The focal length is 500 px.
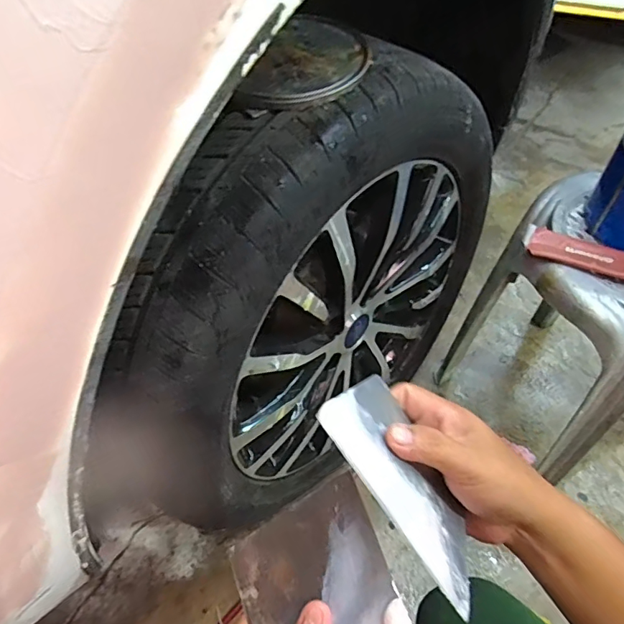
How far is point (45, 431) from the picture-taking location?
297 mm

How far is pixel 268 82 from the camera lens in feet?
1.54

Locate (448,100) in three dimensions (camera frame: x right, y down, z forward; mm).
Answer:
(149, -225, 559)

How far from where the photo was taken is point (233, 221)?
428mm

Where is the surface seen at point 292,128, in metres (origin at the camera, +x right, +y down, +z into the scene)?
(-0.014, -0.152, 0.447)

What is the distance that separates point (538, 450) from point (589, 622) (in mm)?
665

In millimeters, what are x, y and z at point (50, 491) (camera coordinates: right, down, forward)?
(-165, 116, 328)

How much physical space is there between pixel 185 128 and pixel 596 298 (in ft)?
1.79

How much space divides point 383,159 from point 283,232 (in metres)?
0.14

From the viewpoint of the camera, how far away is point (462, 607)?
264 millimetres

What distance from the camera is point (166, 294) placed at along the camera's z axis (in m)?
0.44

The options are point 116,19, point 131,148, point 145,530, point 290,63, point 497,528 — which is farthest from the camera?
point 145,530

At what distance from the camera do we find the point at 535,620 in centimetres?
48.3

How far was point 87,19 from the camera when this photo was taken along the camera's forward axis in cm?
21.7

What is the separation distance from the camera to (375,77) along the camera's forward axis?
19.07 inches

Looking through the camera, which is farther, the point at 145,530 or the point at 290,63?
the point at 145,530

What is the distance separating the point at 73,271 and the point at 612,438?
104.8cm

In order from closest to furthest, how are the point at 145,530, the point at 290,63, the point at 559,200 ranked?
the point at 290,63
the point at 559,200
the point at 145,530

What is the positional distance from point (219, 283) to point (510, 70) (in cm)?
58.6

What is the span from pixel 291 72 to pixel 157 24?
0.872ft

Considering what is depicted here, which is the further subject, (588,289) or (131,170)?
(588,289)

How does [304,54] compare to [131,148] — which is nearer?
[131,148]

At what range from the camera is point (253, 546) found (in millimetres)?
320
